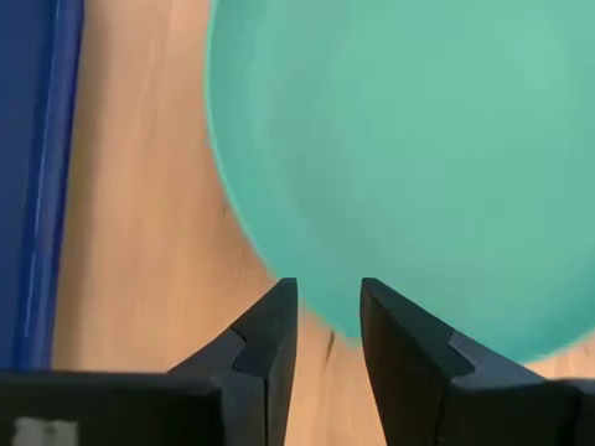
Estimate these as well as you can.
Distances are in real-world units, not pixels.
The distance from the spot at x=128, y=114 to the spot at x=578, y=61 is 0.251 m.
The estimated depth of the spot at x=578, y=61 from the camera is 0.236 m.
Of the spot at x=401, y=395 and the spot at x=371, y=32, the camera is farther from the spot at x=371, y=32.
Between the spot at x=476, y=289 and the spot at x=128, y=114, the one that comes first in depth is the spot at x=128, y=114.
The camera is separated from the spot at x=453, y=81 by 0.218 m.
